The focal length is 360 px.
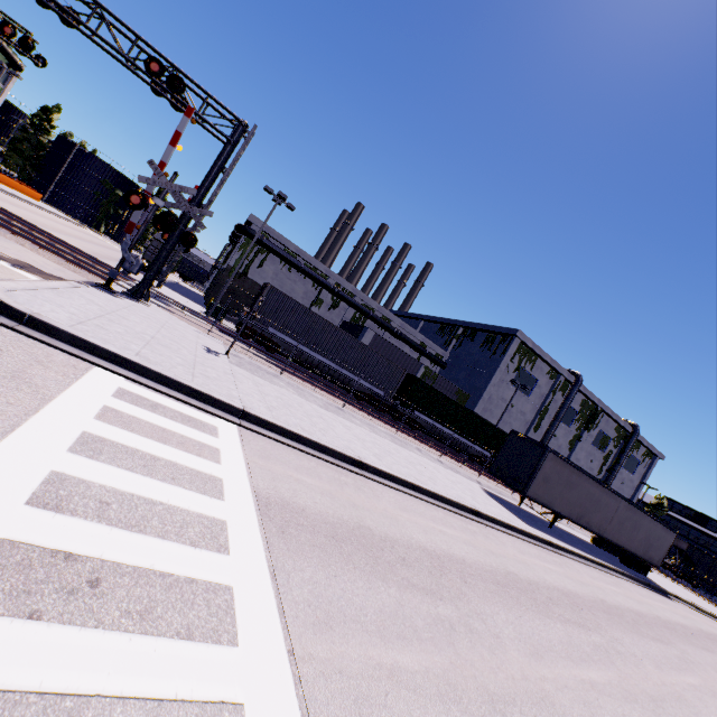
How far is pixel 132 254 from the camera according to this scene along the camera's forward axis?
13438 mm

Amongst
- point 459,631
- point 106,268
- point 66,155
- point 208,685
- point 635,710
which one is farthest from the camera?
point 66,155

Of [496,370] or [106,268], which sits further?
[496,370]

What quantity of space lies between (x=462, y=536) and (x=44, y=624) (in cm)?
922

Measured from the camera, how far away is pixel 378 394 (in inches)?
1075

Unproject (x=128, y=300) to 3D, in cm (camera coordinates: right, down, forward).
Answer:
(-885, -222, 1378)

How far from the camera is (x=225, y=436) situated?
22.9 feet

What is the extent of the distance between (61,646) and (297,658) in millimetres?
1759

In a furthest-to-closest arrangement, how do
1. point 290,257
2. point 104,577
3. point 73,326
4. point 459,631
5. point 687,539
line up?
point 687,539
point 290,257
point 73,326
point 459,631
point 104,577

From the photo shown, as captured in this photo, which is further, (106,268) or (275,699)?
(106,268)

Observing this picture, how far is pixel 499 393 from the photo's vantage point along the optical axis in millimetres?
43281

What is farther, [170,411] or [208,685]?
[170,411]

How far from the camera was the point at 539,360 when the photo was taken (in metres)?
44.8

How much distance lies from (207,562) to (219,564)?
0.12 meters

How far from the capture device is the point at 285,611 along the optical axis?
3512 millimetres

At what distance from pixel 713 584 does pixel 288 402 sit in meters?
55.2

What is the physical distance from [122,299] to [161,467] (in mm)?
11208

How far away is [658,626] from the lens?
12477 mm

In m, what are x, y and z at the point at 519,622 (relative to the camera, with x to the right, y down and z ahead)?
(2.84, 4.67, 6.34)

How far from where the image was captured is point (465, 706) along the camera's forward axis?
365 centimetres

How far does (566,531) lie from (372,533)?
893 inches

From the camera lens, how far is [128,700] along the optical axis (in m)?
2.15

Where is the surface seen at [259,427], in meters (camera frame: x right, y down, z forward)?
(-2.33, 1.62, 8.44)
